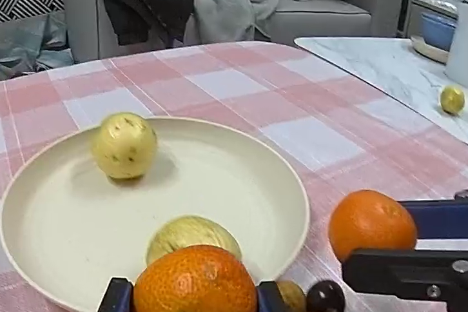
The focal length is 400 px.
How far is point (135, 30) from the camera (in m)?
1.041
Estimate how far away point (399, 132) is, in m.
0.383
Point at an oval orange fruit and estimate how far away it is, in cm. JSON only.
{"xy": [195, 300], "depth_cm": 10.4}
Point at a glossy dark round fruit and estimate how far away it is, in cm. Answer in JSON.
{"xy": [327, 294], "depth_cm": 19.1}
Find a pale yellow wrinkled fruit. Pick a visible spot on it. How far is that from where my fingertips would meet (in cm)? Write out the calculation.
Where the fingertips would meet: pixel (192, 290), depth ~ 13.1 cm
Pale yellow wrinkled fruit: pixel (123, 142), depth ~ 26.6 cm
Forward = object depth - fingertip depth = 26.6 - 13.1 = 13.5 cm
Right of the fingertips ~ -4.7 cm
Down from the fingertips ~ -6.5 cm
Total distance = sqrt(forward**2 + right**2 + down**2) = sqrt(13.5**2 + (-4.7)**2 + (-6.5)**2) = 15.7 cm
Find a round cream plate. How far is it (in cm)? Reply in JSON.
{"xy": [76, 229], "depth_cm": 25.0}
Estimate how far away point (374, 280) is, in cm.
13.8
